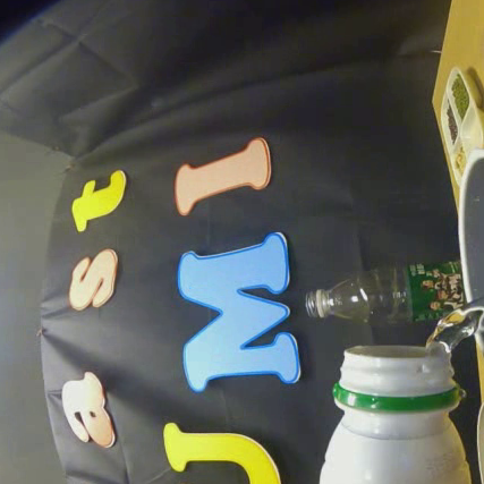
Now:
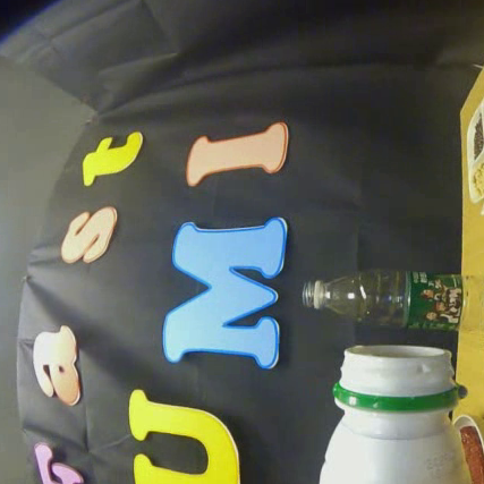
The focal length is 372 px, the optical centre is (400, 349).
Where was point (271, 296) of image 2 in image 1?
[283, 311]
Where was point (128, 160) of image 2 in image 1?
[116, 199]
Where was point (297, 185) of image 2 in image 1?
[287, 197]
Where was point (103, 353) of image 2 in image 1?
[130, 392]
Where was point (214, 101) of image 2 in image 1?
[188, 128]
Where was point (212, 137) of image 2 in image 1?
[194, 164]
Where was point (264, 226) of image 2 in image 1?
[263, 243]
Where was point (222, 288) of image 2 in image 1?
[233, 311]
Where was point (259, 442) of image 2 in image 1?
[294, 457]
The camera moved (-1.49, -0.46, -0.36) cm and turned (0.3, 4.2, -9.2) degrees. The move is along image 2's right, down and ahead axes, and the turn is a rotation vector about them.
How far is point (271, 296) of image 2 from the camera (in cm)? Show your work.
Same point in image 1: (283, 311)
Lens distortion: too large to triangulate
Estimated depth ≈ 75.3 cm
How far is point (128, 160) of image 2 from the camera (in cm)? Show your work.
Same point in image 1: (116, 199)
Lens distortion: too large to triangulate
Estimated depth ≈ 71.1 cm
